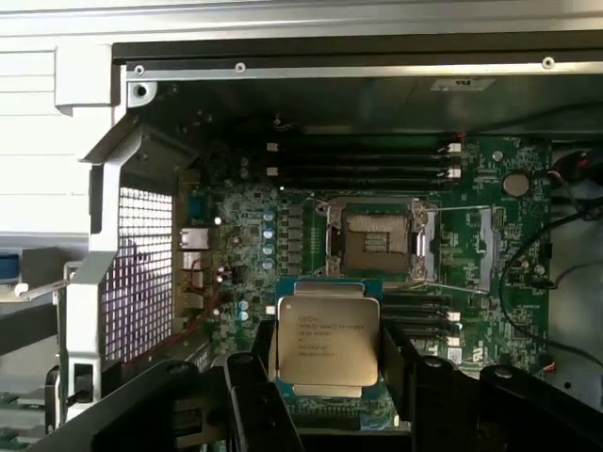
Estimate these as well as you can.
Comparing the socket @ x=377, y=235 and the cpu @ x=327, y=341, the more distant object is the socket.
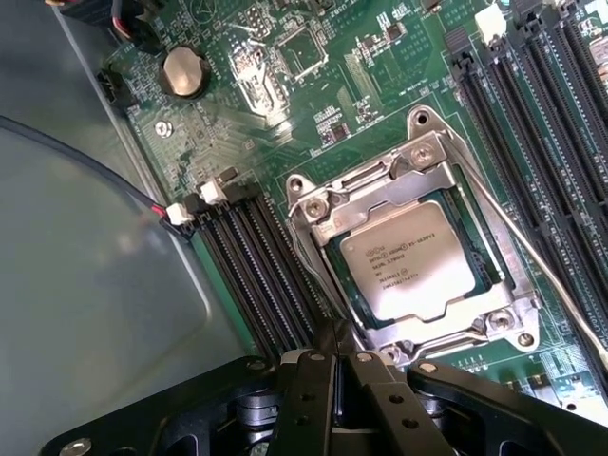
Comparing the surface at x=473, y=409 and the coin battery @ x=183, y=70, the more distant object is the coin battery @ x=183, y=70.
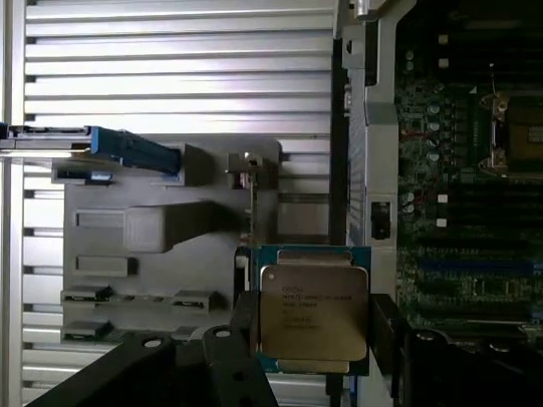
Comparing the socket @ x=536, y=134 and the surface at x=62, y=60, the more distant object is the surface at x=62, y=60.
